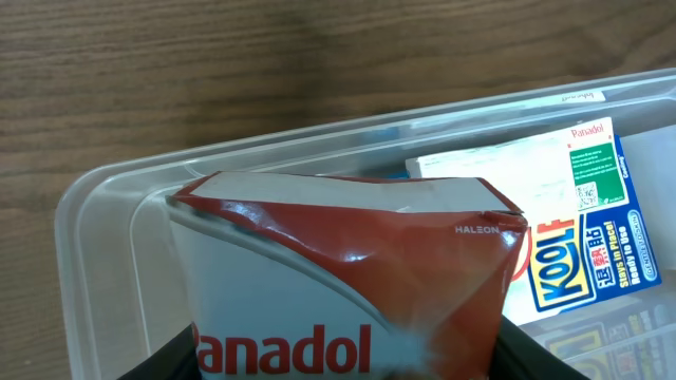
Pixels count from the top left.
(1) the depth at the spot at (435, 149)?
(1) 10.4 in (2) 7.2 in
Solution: 2
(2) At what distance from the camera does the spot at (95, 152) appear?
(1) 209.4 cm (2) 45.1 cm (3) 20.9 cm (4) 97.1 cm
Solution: 3
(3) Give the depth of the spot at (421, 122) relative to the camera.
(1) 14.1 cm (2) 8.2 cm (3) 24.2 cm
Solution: 1
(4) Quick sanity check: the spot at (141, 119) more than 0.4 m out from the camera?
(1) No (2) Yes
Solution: 1
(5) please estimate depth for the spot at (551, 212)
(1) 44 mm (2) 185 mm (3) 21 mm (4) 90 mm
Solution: 2
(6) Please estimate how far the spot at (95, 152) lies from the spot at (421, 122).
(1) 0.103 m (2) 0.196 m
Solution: 2
